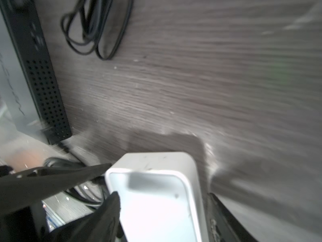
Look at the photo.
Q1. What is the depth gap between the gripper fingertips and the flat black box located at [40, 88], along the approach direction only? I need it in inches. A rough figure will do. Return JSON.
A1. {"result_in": 3}

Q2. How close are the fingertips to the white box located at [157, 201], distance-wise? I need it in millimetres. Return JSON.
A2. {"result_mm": 4}

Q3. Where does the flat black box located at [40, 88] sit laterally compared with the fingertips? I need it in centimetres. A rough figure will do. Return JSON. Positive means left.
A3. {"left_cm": 13}

